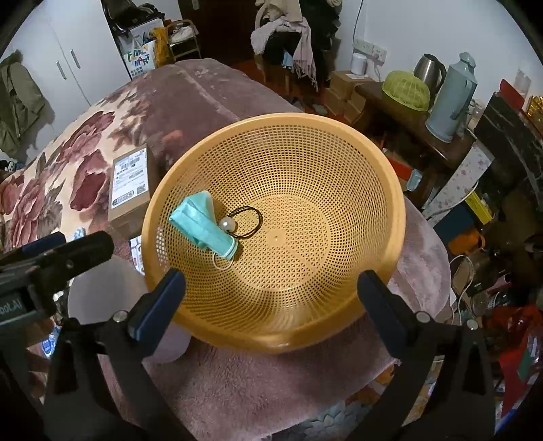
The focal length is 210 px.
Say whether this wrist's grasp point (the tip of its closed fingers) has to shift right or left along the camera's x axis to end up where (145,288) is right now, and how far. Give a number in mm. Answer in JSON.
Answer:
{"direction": "left", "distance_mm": 115}

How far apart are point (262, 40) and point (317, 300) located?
1.531 meters

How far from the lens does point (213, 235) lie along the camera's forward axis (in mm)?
247

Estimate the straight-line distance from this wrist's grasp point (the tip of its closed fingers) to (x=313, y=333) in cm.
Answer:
5.3

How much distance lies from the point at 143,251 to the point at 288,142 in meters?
0.228

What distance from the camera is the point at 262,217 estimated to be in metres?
0.300

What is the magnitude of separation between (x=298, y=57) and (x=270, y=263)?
136.5 centimetres

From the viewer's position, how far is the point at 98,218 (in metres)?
0.341

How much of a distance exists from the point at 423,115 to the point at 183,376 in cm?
106.2

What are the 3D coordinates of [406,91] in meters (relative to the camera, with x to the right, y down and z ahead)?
(0.589, -0.534, 0.623)

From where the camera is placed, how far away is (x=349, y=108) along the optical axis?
1.149m

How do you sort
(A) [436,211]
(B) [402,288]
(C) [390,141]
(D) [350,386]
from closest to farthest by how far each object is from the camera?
(D) [350,386]
(B) [402,288]
(A) [436,211]
(C) [390,141]

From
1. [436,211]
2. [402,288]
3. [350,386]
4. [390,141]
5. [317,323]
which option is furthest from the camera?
[390,141]

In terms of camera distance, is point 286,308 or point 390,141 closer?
point 286,308

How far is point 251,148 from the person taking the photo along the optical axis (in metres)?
0.287

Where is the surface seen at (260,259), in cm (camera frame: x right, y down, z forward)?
(-1.0, 5.6, 26.9)

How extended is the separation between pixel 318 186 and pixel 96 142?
0.720m

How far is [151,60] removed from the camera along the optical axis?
1.054 meters

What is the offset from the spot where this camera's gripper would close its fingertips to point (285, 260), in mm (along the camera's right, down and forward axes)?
(20, 18, 130)

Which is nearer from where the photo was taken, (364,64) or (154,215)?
(154,215)

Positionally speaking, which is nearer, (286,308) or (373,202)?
(373,202)

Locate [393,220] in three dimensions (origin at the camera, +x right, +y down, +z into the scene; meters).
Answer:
(0.101, 0.003, 0.147)

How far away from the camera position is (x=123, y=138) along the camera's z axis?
18.11 inches

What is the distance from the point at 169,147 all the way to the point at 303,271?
385mm

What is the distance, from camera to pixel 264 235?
0.285 metres

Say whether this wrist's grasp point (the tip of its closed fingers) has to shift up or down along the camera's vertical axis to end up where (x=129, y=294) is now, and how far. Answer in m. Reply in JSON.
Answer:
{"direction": "down", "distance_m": 0.028}

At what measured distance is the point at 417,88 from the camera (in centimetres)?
59.8
